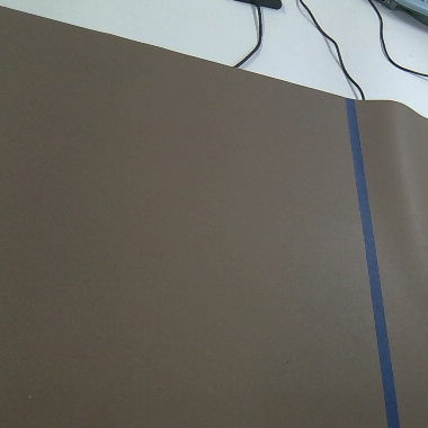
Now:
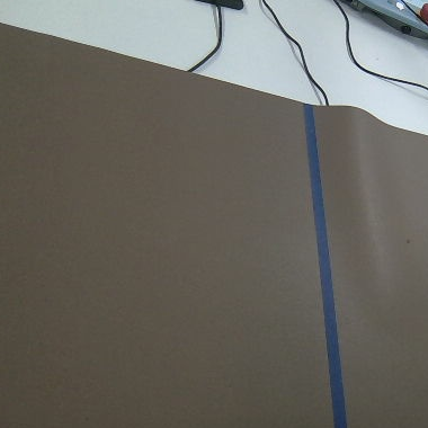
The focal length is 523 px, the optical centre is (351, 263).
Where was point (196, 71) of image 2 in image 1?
[241, 67]
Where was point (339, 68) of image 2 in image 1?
[374, 64]
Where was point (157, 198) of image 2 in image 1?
[214, 187]
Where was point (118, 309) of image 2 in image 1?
[184, 289]
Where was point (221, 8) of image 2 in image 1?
[260, 8]
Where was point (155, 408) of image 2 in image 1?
[220, 381]
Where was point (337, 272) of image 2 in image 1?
[383, 258]
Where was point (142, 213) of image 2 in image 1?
[201, 200]
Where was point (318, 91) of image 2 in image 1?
[354, 87]
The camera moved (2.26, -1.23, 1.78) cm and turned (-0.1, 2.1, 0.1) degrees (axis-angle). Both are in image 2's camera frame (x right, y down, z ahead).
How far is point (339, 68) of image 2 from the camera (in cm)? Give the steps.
In image 1: (374, 64)
Lens distortion: small
Without the rotation = (374, 64) rotated by (0.1, -2.1, -0.1) degrees = (354, 63)
Disparity in x = 354 - 339 = 15 px
Pixels from centre = 354 - 351 = 3 px
Depth = (focal length * move right - pixels from centre * move ahead) / disparity = (523 * 2.26 - 3 * 1.78) / 15 = (1181.98 - 5.34) / 15 = 1176.64 / 15 = 78.4 cm
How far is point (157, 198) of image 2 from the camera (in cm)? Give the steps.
In image 1: (214, 187)
Lens distortion: small
Without the rotation = (214, 187) rotated by (0.1, -2.1, -0.1) degrees = (193, 186)
Disparity in x = 193 - 157 = 36 px
Pixels from centre = 193 - 351 = -158 px
Depth = (focal length * move right - pixels from centre * move ahead) / disparity = (523 * 2.26 - (-158) * 1.78) / 36 = (1181.98 - (-281.24)) / 36 = 1463.22 / 36 = 40.6 cm
